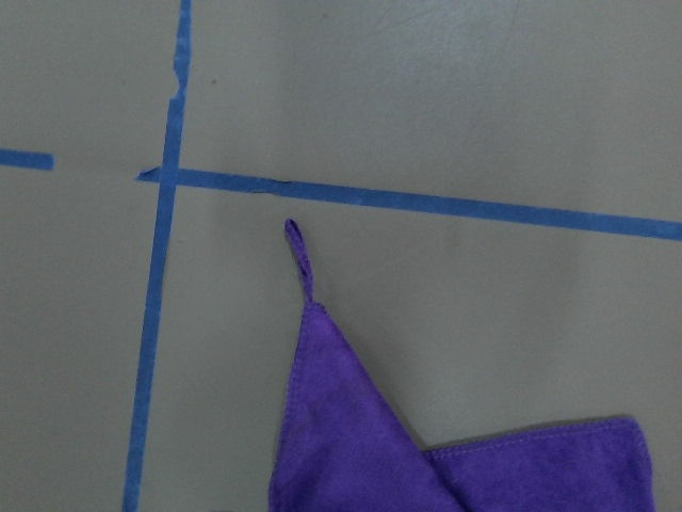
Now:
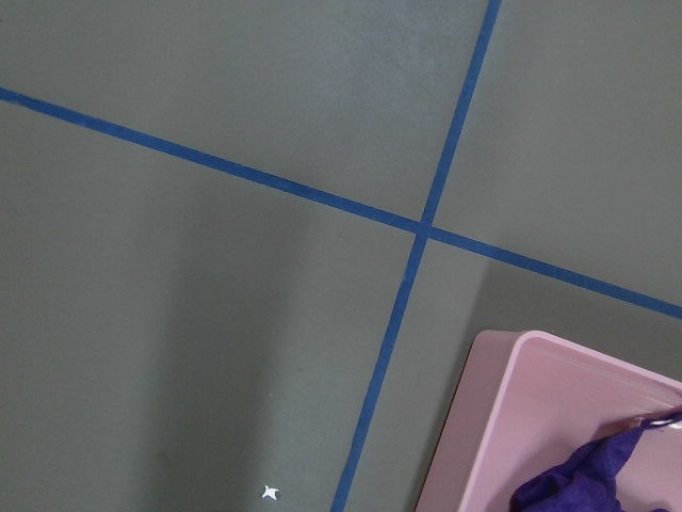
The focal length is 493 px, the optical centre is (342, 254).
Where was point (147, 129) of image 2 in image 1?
[450, 190]
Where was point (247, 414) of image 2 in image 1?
out of view
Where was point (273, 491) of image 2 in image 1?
out of view
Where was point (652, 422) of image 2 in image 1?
out of view
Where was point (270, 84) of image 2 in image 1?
[616, 86]
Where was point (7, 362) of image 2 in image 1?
out of view
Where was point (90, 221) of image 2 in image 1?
[397, 336]
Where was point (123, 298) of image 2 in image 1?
[465, 435]
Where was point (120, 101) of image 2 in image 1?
[404, 158]
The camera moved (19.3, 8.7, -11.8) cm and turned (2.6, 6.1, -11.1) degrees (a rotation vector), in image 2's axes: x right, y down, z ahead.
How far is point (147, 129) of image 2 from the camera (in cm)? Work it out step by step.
Same point in image 1: (450, 190)
Lens distortion: small
Without the rotation = (450, 190) rotated by (-2.6, -6.1, 11.1) degrees = (404, 230)
Shift in x = 404 − 147 = 257 px
Pixels from centre = 404 − 342 = 62 px
Depth = (focal length × move right − pixels from centre × move ahead) ÷ shift = (493 × 19.3 − 62 × (-11.8)) ÷ 257 = (9514.9 − (-731.6)) ÷ 257 = 10246.5 ÷ 257 = 39.9 cm
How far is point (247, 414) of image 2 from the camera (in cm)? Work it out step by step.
Same point in image 1: out of view, so can't triangulate
Depth ≈ 39.4 cm
